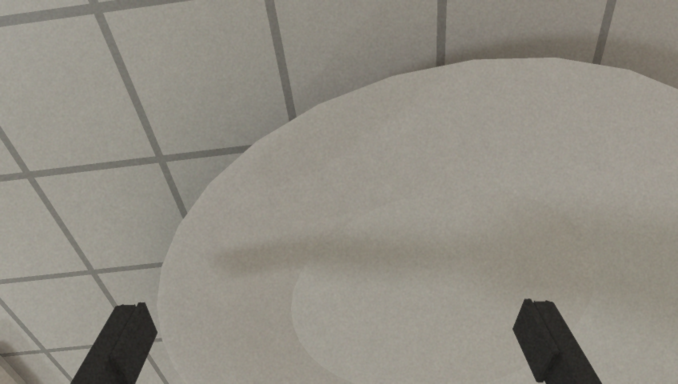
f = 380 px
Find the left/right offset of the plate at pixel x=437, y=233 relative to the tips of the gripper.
Right by 38 millimetres
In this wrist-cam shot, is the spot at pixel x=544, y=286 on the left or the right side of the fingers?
Right
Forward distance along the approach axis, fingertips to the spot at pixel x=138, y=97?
Roughly 38 millimetres
